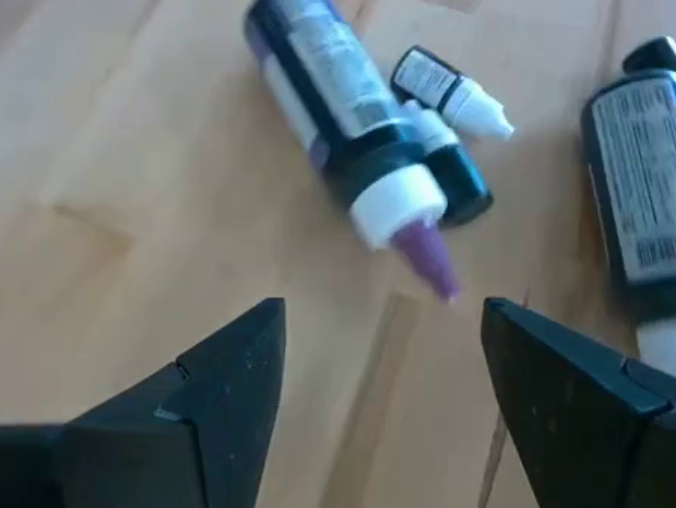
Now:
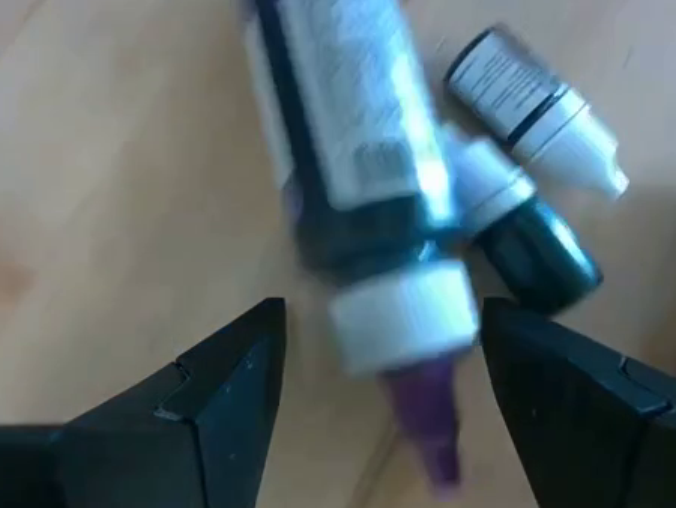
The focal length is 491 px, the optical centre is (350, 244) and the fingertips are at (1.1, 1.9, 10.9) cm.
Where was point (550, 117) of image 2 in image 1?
[458, 93]
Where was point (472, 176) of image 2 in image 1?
[418, 128]
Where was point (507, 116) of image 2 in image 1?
[432, 95]
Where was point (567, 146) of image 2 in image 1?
[470, 108]
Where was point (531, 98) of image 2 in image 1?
[444, 82]
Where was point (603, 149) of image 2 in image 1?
[494, 106]
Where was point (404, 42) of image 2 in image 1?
[367, 55]
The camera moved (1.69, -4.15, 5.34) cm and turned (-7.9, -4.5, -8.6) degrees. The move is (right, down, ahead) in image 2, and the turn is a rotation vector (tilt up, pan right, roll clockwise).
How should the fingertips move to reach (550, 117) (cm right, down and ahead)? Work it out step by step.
Match in image 1: (458, 93)
Lens distortion: small
Corrected for the turn = (458, 93) rotated by (7.9, 4.5, 8.6) degrees = (535, 34)
Shift in y = 34 - 117 = -83 px
Pixels from centre = 34 - 244 = -210 px
Depth = (focal length * move down - pixels from centre * move ahead) / shift = (491 * (-4.15) - (-210) * 5.34) / (-83) = (-2037.65 - (-1121.4)) / (-83) = -916.25 / (-83) = 11.0 cm
Right of the camera = (x - centre x) * depth / focal length = (550 - 350) * 11.0 / 491 = 4.5 cm
Down from the camera = (y - centre y) * depth / focal length = (117 - 244) * 11.0 / 491 = -2.8 cm
Offset = (right, down, depth) - fingertips = (4.5, -2.8, 11.0) - (1.1, 1.9, 10.9) = (3.4, -4.7, 0.1) cm
Would closing now pinch that exact spot? no
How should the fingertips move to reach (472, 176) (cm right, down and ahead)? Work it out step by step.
Match in image 1: (418, 128)
Lens distortion: small
Corrected for the turn = (418, 128) rotated by (7.9, 4.5, 8.6) degrees = (484, 67)
Shift in y = 67 - 176 = -109 px
Pixels from centre = 67 - 244 = -177 px
Depth = (focal length * move down - pixels from centre * move ahead) / shift = (491 * (-4.15) - (-177) * 5.34) / (-109) = (-2037.65 - (-945.18)) / (-109) = -1092.47 / (-109) = 10.0 cm
Right of the camera = (x - centre x) * depth / focal length = (472 - 350) * 10.0 / 491 = 2.5 cm
Down from the camera = (y - centre y) * depth / focal length = (176 - 244) * 10.0 / 491 = -1.4 cm
Offset = (right, down, depth) - fingertips = (2.5, -1.4, 10.0) - (1.1, 1.9, 10.9) = (1.4, -3.3, -0.9) cm
Would closing now pinch that exact spot? no
